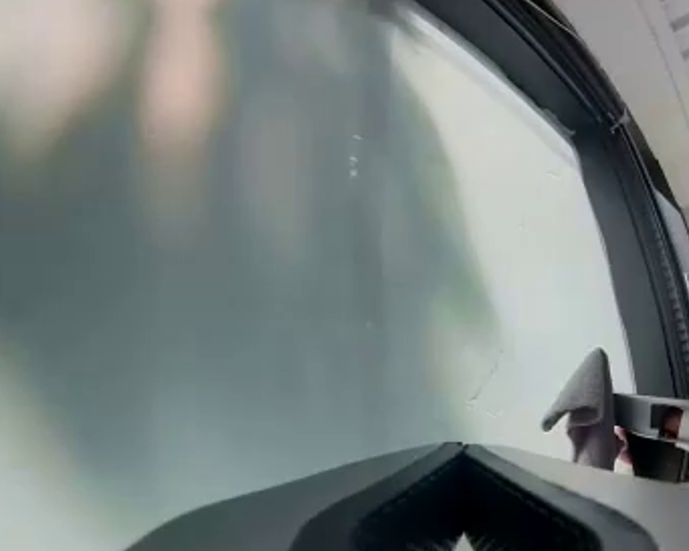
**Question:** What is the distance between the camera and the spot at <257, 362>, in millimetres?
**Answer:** 124 millimetres

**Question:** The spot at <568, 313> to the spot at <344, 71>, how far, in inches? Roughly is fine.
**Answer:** 11 inches

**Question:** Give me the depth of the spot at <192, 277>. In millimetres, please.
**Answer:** 125 millimetres

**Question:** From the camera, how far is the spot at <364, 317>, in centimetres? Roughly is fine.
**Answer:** 15 centimetres

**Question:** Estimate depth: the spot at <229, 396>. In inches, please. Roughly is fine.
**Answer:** 5 inches

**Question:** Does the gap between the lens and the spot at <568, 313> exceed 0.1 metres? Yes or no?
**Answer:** Yes

